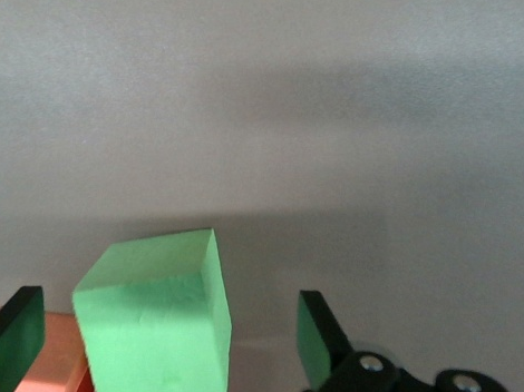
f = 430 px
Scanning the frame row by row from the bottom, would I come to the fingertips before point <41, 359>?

no

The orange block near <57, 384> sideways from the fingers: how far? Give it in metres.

left: 0.055

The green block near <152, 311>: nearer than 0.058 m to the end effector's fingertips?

yes

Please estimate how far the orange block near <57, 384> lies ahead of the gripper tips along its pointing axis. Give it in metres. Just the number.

0.030

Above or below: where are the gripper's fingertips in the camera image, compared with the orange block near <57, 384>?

above

